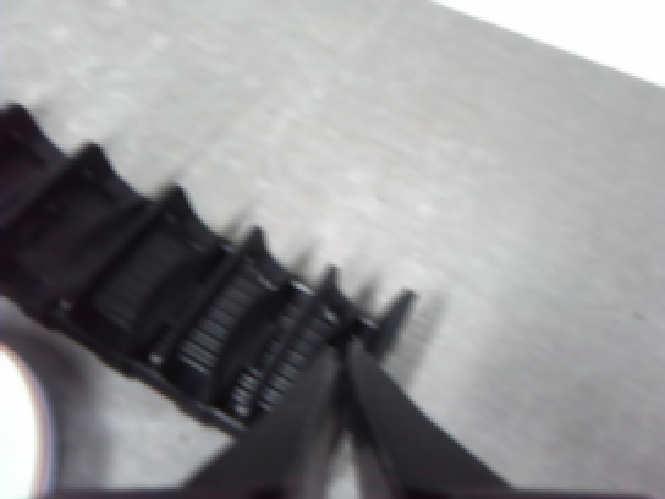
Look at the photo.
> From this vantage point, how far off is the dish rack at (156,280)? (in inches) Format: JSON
{"estimate_in": 12.5}
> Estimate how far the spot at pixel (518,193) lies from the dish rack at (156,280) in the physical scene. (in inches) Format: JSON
{"estimate_in": 12.4}
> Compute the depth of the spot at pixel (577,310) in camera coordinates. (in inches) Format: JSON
{"estimate_in": 14.6}
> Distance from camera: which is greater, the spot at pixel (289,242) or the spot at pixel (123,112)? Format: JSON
{"estimate": "spot at pixel (123,112)"}
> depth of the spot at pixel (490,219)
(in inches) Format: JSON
{"estimate_in": 16.2}
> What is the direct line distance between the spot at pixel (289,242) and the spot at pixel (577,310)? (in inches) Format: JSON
{"estimate_in": 9.3}
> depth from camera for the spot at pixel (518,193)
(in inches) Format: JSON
{"estimate_in": 16.9}
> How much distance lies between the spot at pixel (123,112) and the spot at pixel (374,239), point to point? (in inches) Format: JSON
{"estimate_in": 10.6}
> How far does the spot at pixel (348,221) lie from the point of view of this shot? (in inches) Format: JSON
{"estimate_in": 15.8}
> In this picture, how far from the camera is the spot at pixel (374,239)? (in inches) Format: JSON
{"estimate_in": 15.5}
